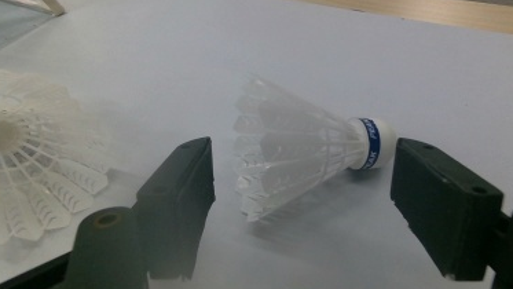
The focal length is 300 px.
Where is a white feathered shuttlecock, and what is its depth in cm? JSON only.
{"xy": [46, 163], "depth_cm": 16.7}
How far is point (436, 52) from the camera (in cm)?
22.3
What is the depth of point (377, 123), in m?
0.145
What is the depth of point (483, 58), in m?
0.215
